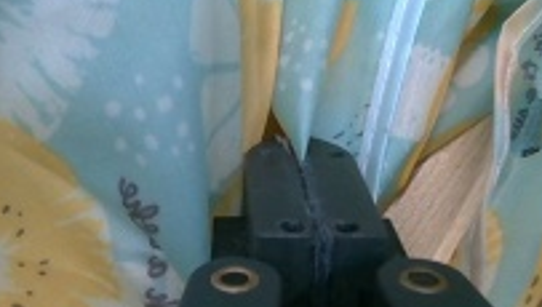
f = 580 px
- Guess how far the point at (180,222) is from the lens. I need it in centimetres.
- ~9.5 centimetres.
- How far does the camera sit from the point at (185,86)? I need it in centimetres.
- ~9.7 centimetres.
- Depth of the point at (182,57) from the viewer? I need it in centimetres.
- ~11.1 centimetres.
- For this image, determine the depth of the point at (174,44). I need it in centimetres.
- ~11.1 centimetres.
